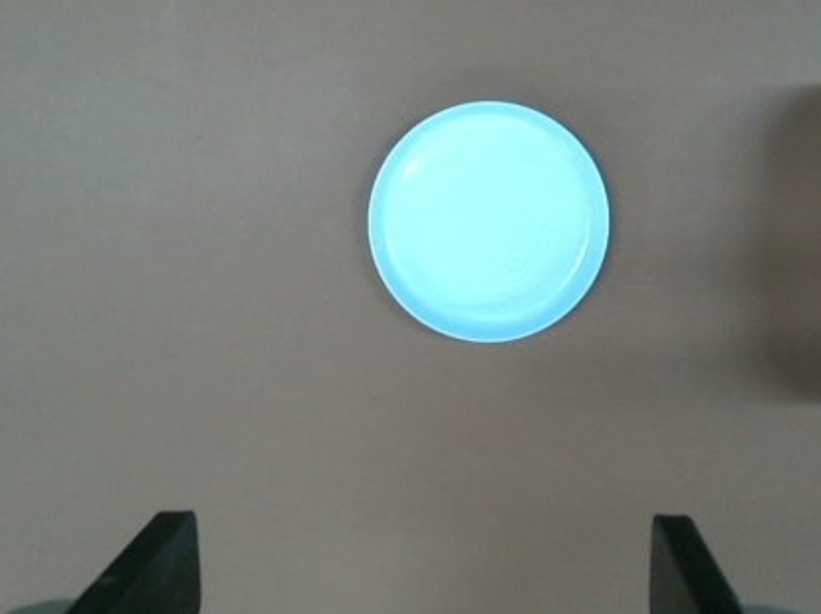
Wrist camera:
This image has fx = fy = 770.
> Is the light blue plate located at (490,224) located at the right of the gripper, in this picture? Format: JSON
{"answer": true}
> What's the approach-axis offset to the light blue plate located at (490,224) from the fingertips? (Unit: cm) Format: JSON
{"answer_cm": 44.3}
